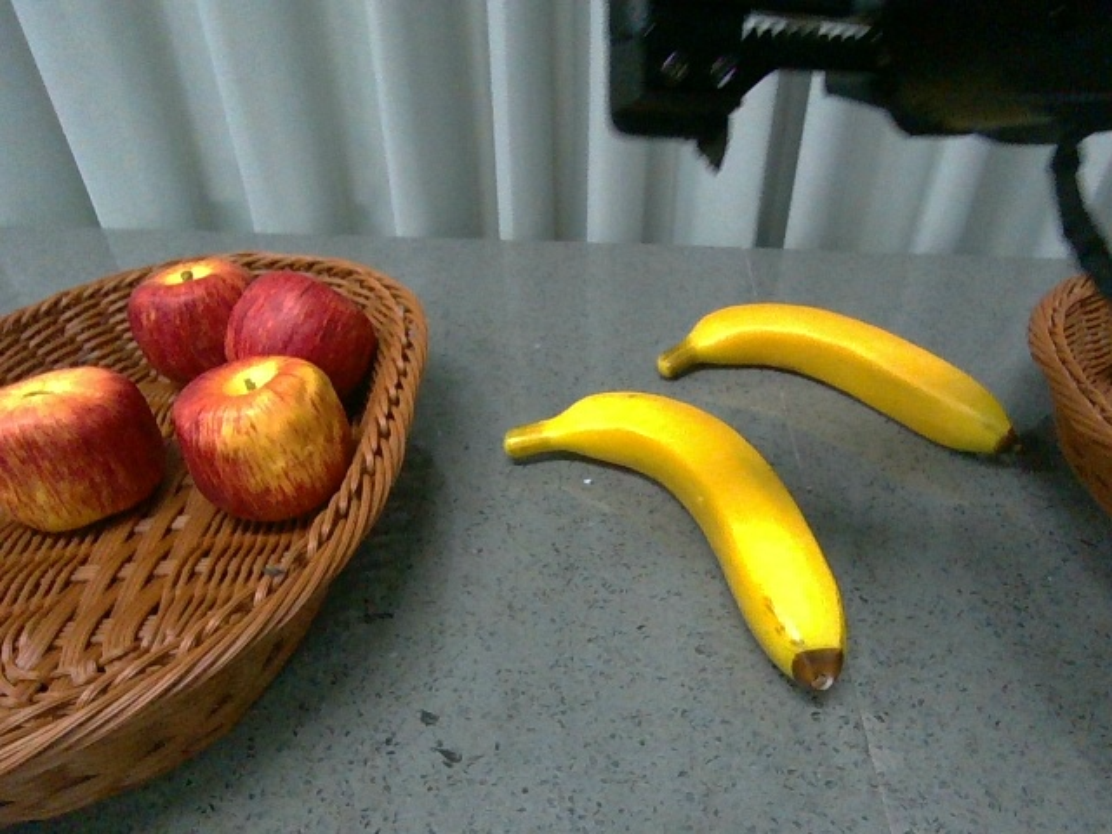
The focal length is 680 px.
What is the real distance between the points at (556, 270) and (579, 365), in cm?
16.1
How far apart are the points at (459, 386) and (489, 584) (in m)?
0.17
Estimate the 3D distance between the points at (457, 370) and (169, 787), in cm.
27.5
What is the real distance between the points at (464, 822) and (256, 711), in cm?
8.7
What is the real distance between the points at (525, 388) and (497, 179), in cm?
28.4
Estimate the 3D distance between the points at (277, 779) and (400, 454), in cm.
11.8
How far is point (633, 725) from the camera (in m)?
0.24
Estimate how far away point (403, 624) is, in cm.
27.8
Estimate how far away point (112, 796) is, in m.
0.21
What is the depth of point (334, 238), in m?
0.65
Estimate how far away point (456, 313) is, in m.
0.51
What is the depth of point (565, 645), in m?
0.27
